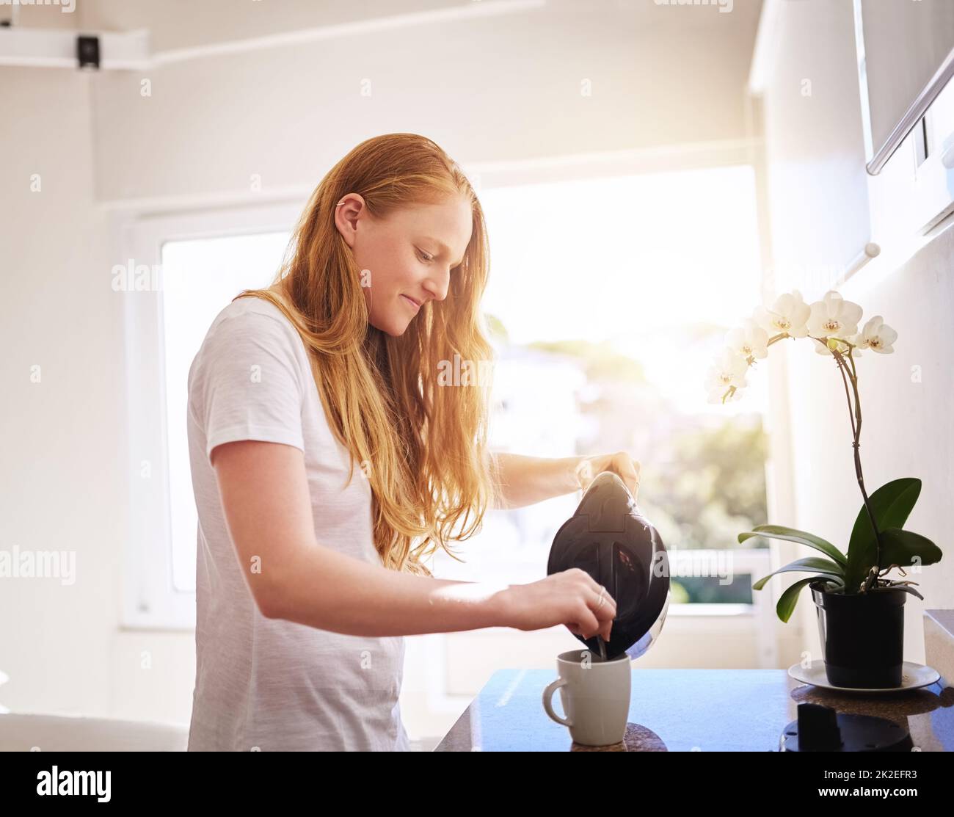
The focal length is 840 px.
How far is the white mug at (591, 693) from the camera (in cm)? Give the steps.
Opposite edges: (586, 650), (586, 747)
True size ≈ 8.4 cm
Size in the image = 747 - 650 = 97 px
Distance from the camera = focal length × true size / size in the image = 840 × 8.4 / 97 = 72.7 cm
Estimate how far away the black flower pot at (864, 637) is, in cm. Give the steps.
Opposite edges: (873, 589), (873, 689)
True size ≈ 9.5 cm
Size in the image = 689 - 589 = 100 px
Distance from the camera = focal length × true size / size in the image = 840 × 9.5 / 100 = 79.8 cm
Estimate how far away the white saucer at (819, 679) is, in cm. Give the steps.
Opposite edges: (787, 674), (940, 679)
True size ≈ 15.2 cm
Size in the image = √((940 - 787)² + (679 - 674)²) = 153 px
Distance from the camera = focal length × true size / size in the image = 840 × 15.2 / 153 = 83.5 cm
